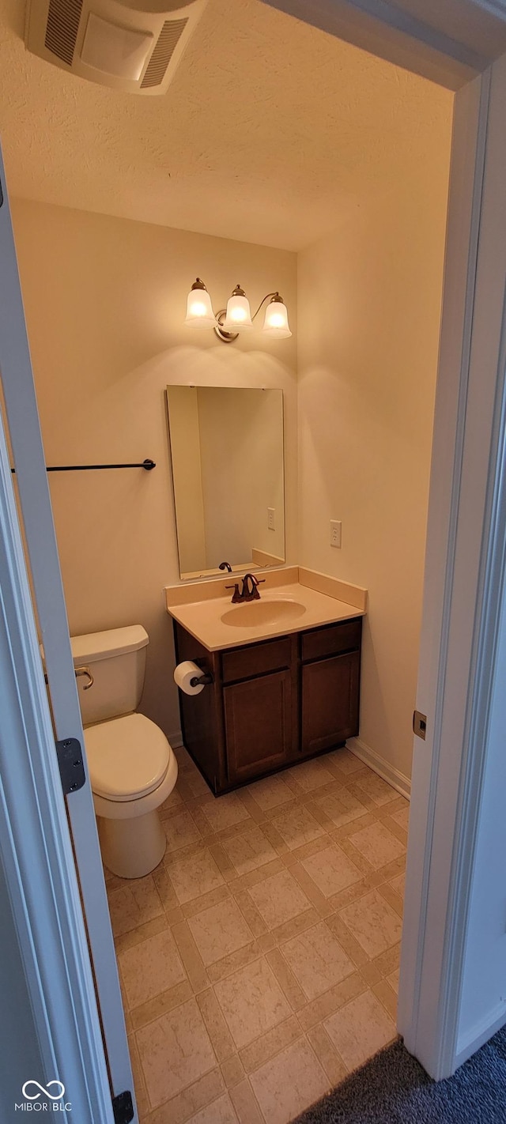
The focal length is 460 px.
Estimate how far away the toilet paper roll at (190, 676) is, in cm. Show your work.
Opposite edges: (189, 660), (189, 696)
True size ~ 14.9 cm
Size in the image = 696 - 660 = 36 px
Distance = focal length * true size / size in the image = 460 * 14.9 / 36 = 190.4 cm
